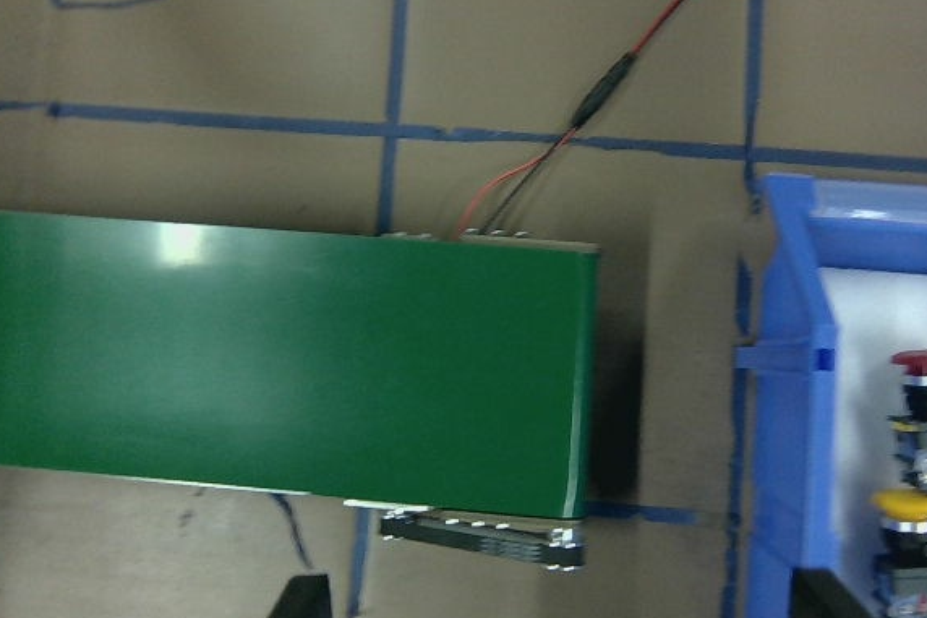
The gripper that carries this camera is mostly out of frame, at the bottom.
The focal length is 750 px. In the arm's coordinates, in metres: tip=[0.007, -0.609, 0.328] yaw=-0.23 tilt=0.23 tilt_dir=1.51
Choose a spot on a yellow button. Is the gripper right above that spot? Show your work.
Yellow button: at (909, 505)
Where the gripper would land: (544, 476)
Gap right in the image ≈ 0.205 m
Gap up in the image ≈ -0.020 m
Image right, in the arm's axes = (cos(yaw), sin(yaw)) = (cos(-0.23), sin(-0.23)) = (0.974, -0.228)
Image up, in the arm's axes = (-sin(yaw), cos(yaw)) = (0.228, 0.974)
Move = gap right × image right + gap up × image up = 0.205 × (0.974, -0.228) + (-0.020) × (0.228, 0.974) = (0.195, -0.066) m
New position = tip + move = (0.007, -0.609) + (0.195, -0.066) = (0.202, -0.675) m
Distance to move = √(0.195² + (-0.066)²) = 0.206 m
Lined up (within 0.02 m)? 0.206 ≥ 0.02, so no
